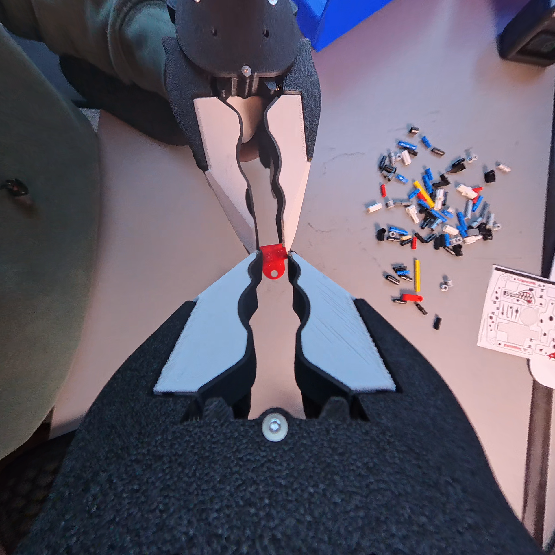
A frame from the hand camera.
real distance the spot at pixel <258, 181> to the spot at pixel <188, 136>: 0.154 metres
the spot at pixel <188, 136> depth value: 0.139 metres
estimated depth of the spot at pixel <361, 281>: 0.292 metres
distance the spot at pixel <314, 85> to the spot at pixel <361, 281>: 0.209 metres
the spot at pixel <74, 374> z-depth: 0.264 metres
